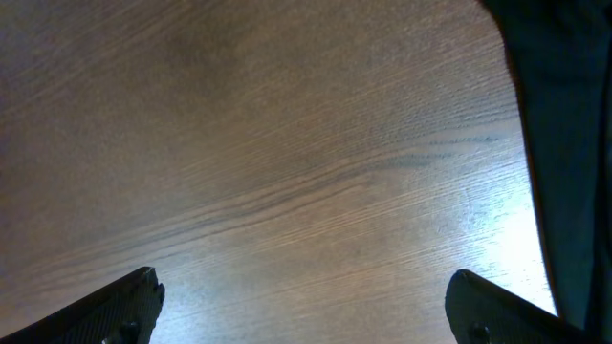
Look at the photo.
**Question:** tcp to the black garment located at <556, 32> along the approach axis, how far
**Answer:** Approximately 145 millimeters.

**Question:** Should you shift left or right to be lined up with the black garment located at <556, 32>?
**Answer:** Right, that's it.

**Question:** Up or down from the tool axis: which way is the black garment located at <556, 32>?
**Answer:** Go up.

